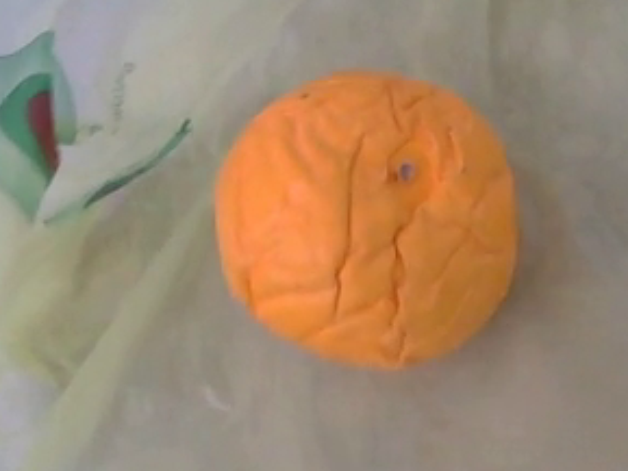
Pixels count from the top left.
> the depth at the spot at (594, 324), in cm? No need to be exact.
19 cm
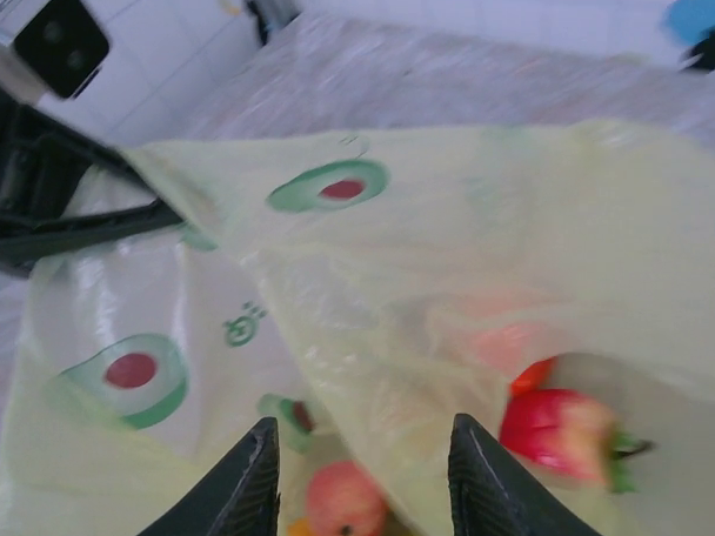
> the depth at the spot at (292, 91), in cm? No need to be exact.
57 cm
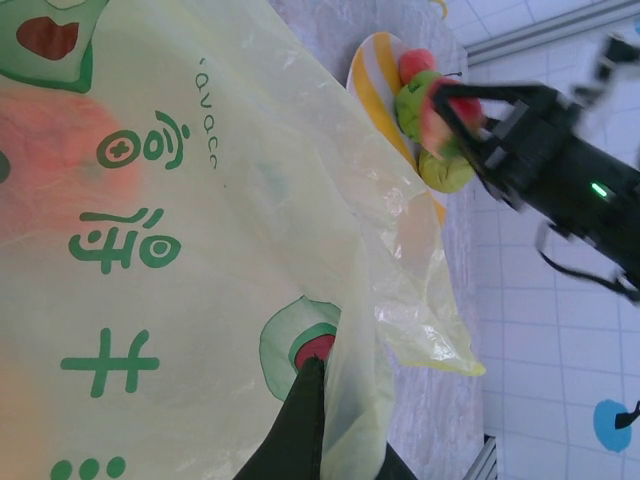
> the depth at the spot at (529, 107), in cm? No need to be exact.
26 cm
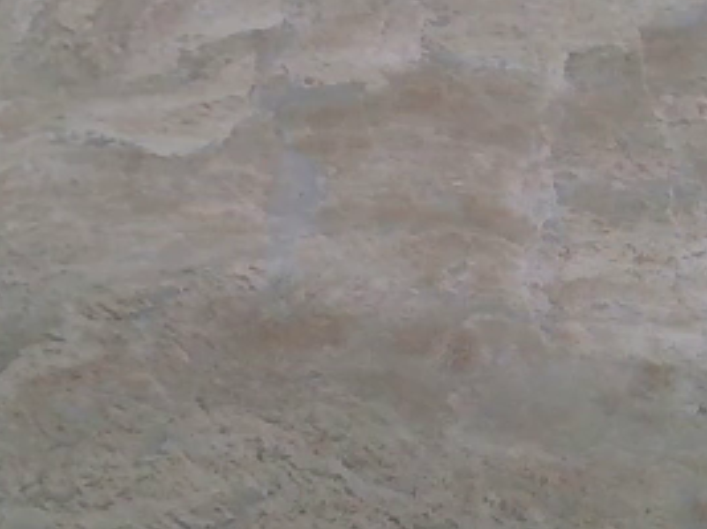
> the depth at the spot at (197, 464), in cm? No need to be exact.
17 cm
